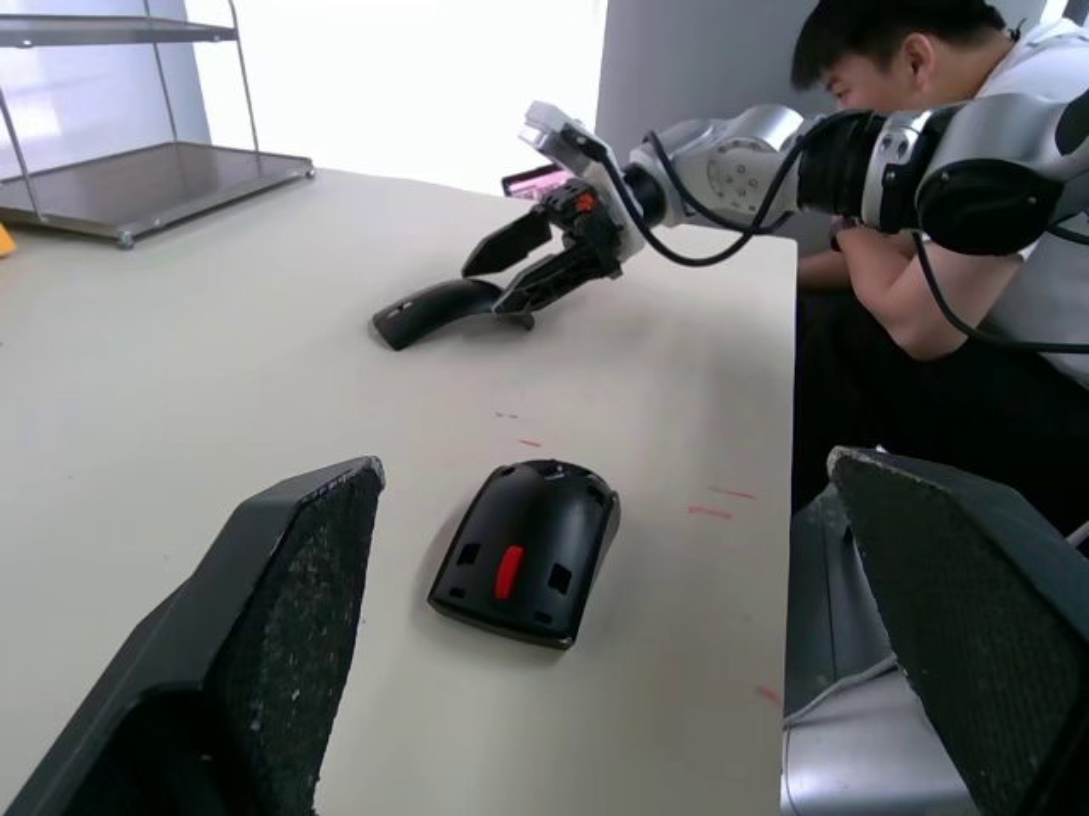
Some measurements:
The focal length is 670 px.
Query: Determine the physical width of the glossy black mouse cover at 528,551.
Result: ~5.7 centimeters
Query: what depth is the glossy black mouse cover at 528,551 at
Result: ~25.0 centimeters
